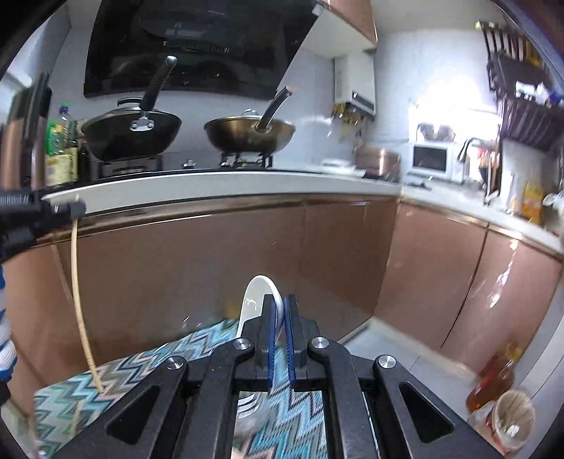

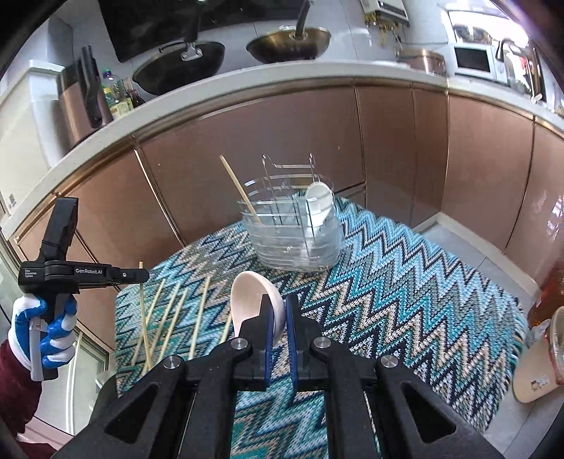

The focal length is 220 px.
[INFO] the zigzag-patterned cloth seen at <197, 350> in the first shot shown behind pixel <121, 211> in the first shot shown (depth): 10.3cm
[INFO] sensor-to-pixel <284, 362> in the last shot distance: 23.6cm
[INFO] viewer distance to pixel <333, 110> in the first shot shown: 119.4cm
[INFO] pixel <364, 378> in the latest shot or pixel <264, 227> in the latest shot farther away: pixel <264, 227> in the latest shot
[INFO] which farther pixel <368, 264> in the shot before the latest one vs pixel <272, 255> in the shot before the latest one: pixel <368, 264> in the shot before the latest one
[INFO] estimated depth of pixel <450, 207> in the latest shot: 86.0cm
